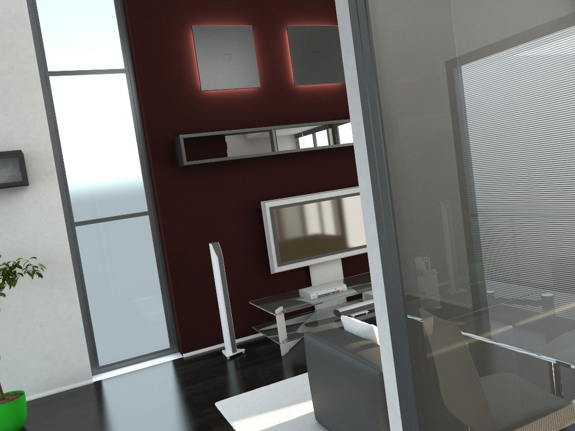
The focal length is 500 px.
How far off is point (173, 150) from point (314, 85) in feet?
6.07

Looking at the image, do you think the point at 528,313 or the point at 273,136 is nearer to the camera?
the point at 528,313

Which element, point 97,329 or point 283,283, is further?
point 283,283

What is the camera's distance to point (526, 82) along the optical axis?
2.34 feet

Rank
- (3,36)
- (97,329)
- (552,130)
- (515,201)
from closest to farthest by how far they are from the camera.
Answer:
(552,130), (515,201), (3,36), (97,329)

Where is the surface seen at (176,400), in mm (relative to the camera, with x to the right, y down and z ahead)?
(-931, 1553, 4180)

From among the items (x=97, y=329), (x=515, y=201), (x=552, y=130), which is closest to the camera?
(x=552, y=130)

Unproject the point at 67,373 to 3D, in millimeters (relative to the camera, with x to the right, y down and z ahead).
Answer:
(-2121, 1521, 4792)

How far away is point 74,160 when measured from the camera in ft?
16.4

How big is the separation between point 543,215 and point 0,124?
16.1ft

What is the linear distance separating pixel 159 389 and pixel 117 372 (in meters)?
0.83

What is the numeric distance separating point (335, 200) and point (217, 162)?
1440 millimetres

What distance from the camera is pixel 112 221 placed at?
203 inches

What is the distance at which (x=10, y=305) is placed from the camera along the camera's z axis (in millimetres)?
4585

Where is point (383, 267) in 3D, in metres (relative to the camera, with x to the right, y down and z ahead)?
(0.21, 0.12, 1.10)

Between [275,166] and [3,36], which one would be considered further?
[275,166]

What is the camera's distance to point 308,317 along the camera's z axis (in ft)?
18.3

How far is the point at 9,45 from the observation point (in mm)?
4558

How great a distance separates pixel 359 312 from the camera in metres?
5.41

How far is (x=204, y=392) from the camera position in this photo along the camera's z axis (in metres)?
4.26

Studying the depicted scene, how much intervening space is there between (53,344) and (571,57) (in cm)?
505

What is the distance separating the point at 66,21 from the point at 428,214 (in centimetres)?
508

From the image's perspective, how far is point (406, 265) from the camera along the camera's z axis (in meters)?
1.03
